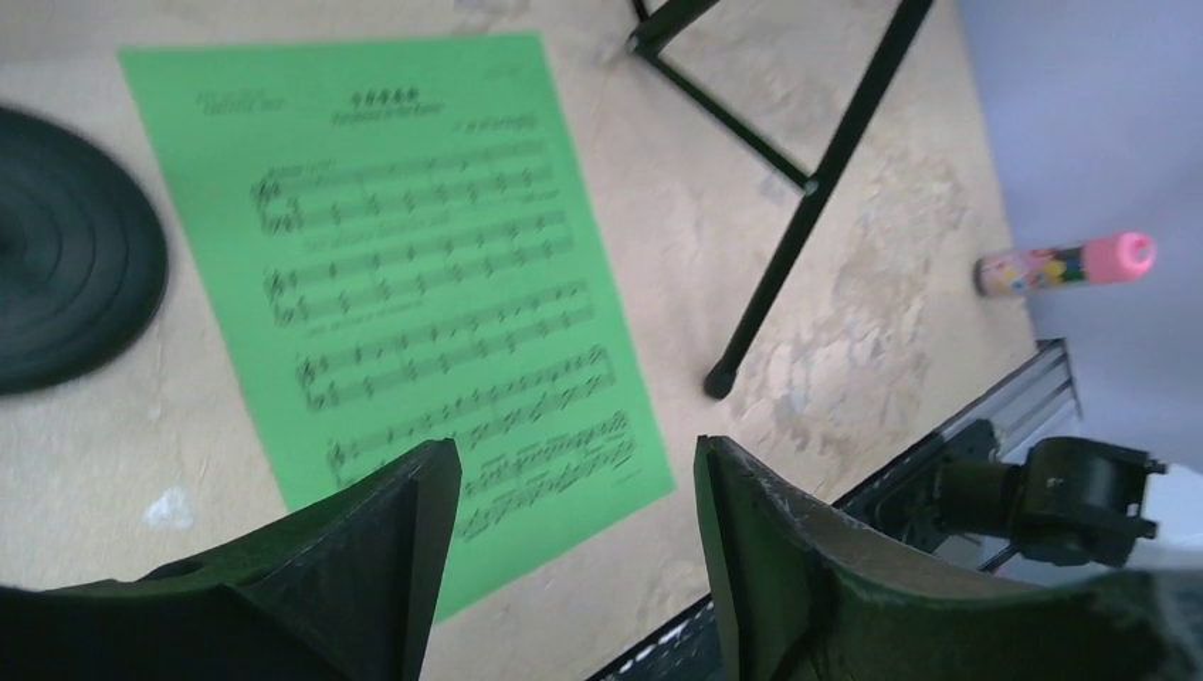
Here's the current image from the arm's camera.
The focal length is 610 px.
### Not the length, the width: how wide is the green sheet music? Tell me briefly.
Roughly 20.7 cm.

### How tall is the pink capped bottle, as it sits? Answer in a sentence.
Its top is 12.9 cm up.

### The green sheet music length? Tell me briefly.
Maybe 29.5 cm.

